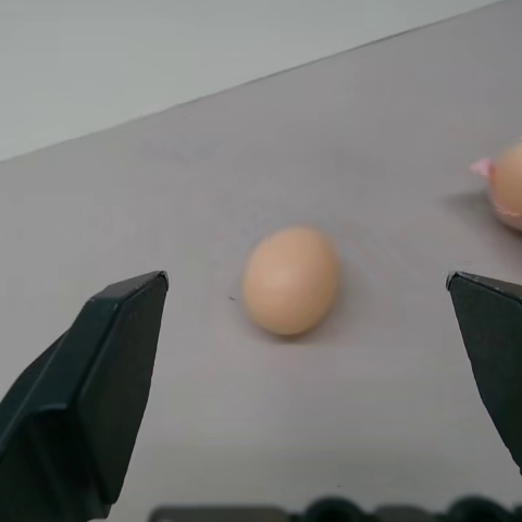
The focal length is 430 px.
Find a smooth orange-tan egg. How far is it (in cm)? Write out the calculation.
Pixel: (293, 269)
Endpoints: (290, 227), (290, 334)
Apparent size = 334 − 227 = 107 px
Real size ≈ 4.6 cm
Distance from the camera = focal length × real size ÷ apparent size = 430 × 4.6 ÷ 107 = 18.5 cm
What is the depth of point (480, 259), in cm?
20.8
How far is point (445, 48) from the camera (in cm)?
34.7
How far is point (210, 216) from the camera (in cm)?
23.4
